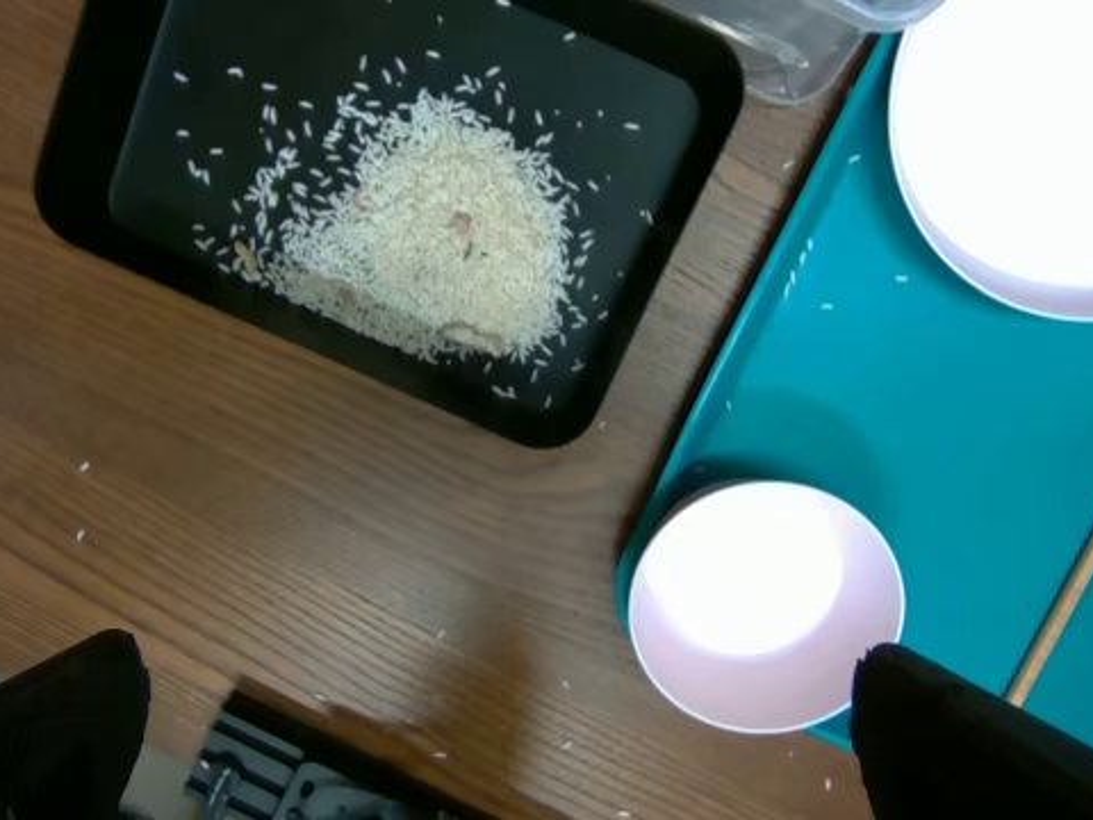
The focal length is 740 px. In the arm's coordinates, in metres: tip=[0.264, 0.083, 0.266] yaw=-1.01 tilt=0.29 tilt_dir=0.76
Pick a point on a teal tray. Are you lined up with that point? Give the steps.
Teal tray: pixel (952, 408)
Where the gripper would land: (535, 387)
Offset right in the image ≈ 0.197 m
Offset up in the image ≈ -0.007 m
Image right, in the arm's axes = (cos(yaw), sin(yaw)) = (cos(-1.01), sin(-1.01)) = (0.532, -0.847)
Image up, in the arm's axes = (-sin(yaw), cos(yaw)) = (0.847, 0.532)
Move = offset right · image right + offset up · image up = 0.197 · (0.532, -0.847) + (-0.007) · (0.847, 0.532) = (0.099, -0.171) m
Target = tip + move = (0.264, 0.083) + (0.099, -0.171) = (0.363, -0.088) m
Distance to move = √(0.099² + (-0.171)²) = 0.198 m
Lined up (within 0.02 m)? 0.198 ≥ 0.02, so no
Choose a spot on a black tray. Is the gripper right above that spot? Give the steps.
Black tray: pixel (645, 67)
Where the gripper would land: (535, 387)
Offset right in the image ≈ 0.047 m
Offset up in the image ≈ 0.144 m
Image right, in the arm's axes = (cos(yaw), sin(yaw)) = (cos(-1.01), sin(-1.01)) = (0.532, -0.847)
Image up, in the arm's axes = (-sin(yaw), cos(yaw)) = (0.847, 0.532)
Move = offset right · image right + offset up · image up = 0.047 · (0.532, -0.847) + 0.144 · (0.847, 0.532) = (0.147, 0.037) m
Target = tip + move = (0.264, 0.083) + (0.147, 0.037) = (0.411, 0.120) m
Distance to move = √(0.147² + 0.037²) = 0.152 m
Lined up (within 0.02 m)? 0.152 ≥ 0.02, so no
